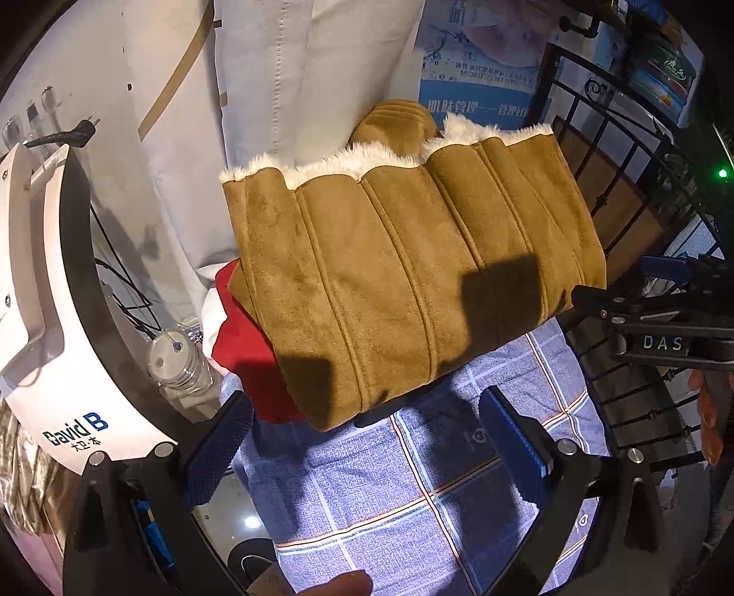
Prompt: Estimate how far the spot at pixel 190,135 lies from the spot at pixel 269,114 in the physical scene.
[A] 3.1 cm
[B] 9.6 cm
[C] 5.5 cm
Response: [B]

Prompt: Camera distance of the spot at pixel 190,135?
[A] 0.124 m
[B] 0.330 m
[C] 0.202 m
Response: [C]

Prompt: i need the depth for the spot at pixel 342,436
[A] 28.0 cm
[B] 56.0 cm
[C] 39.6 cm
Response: [C]

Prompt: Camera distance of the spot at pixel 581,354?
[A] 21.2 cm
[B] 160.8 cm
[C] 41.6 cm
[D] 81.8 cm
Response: [D]

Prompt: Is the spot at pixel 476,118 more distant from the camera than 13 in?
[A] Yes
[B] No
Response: [A]

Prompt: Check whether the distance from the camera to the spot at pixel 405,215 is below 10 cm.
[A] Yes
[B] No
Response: [B]

